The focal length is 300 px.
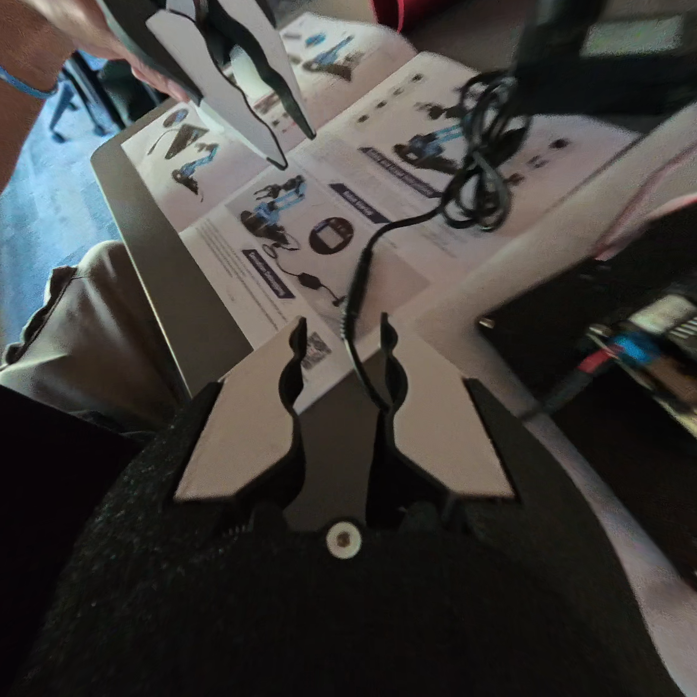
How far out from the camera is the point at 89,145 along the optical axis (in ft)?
6.528

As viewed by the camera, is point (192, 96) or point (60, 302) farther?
point (60, 302)

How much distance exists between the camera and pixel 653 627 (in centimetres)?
11.1

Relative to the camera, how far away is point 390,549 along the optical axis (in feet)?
0.165

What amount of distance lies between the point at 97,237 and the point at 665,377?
2.109 meters

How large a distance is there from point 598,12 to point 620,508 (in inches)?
14.71

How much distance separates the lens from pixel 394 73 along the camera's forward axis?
0.283 m

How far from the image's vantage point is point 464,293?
0.599 feet

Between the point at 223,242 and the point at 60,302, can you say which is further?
the point at 60,302

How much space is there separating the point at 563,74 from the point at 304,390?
262mm

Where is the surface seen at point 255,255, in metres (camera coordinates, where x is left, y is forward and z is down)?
(0.074, 0.239, -0.074)

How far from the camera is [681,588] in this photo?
0.113 metres

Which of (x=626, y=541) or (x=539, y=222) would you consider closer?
(x=626, y=541)

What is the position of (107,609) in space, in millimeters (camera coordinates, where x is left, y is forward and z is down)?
(37, 47, 41)

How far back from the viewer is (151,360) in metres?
0.415

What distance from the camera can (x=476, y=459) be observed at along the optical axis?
6.9 cm

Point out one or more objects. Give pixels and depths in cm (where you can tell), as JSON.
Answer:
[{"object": "unfolded printed leaflet", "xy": [377, 118], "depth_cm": 26.6}, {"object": "black cable", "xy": [479, 157]}, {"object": "grey table", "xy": [164, 269], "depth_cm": 25.9}, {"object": "blurred black block", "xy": [609, 63], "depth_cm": 18.6}]

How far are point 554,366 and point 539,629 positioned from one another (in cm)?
13.0
